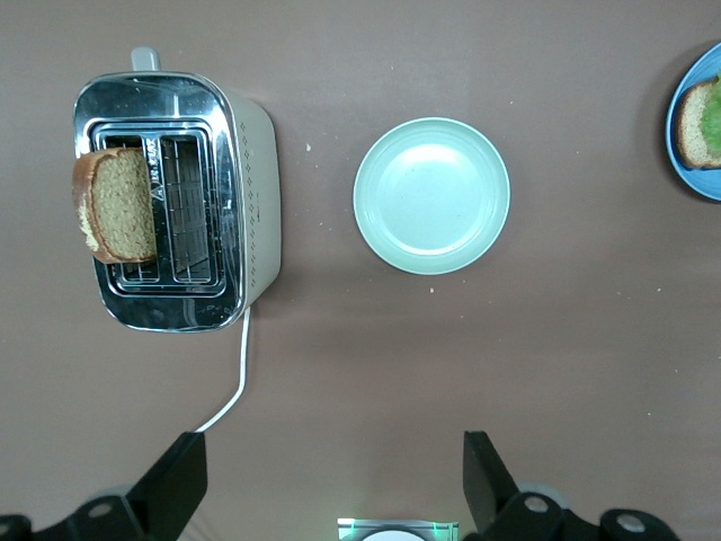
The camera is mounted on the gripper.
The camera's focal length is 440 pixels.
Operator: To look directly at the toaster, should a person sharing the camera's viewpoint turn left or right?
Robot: Left.
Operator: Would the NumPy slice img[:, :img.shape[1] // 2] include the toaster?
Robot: Yes.
